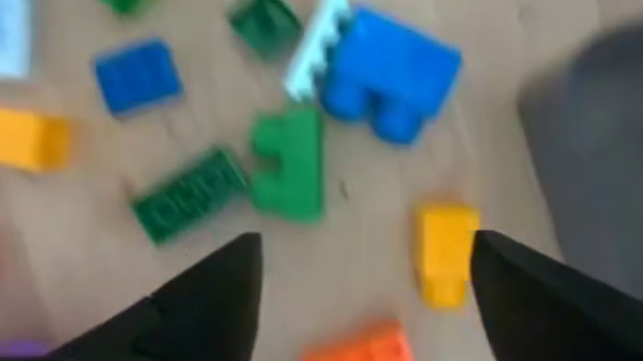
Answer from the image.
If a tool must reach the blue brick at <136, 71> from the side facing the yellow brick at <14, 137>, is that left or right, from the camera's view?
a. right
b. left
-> b
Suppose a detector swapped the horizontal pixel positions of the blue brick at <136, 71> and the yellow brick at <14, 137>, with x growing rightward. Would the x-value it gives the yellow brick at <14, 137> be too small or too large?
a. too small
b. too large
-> b
